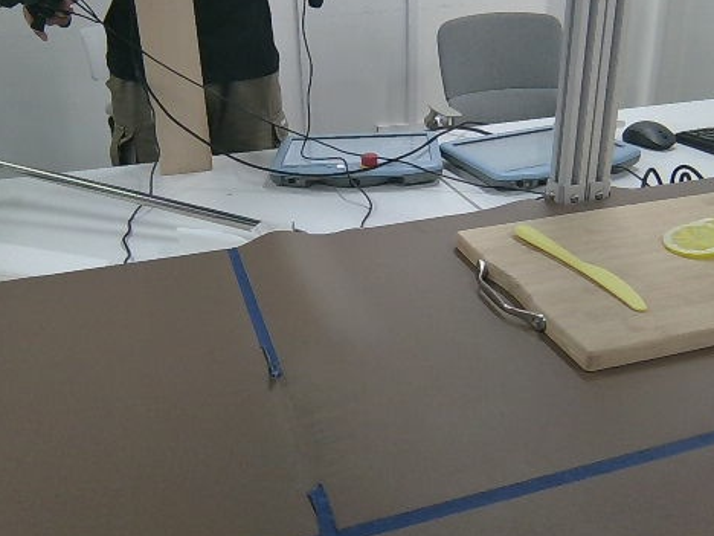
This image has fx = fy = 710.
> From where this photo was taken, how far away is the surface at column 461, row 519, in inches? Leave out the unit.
15.5
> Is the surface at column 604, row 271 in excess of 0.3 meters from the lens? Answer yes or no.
Yes
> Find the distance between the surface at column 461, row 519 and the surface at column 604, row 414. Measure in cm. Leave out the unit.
13.7
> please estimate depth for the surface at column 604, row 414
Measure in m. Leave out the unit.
0.470
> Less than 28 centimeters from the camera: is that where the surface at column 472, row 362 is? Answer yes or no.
No
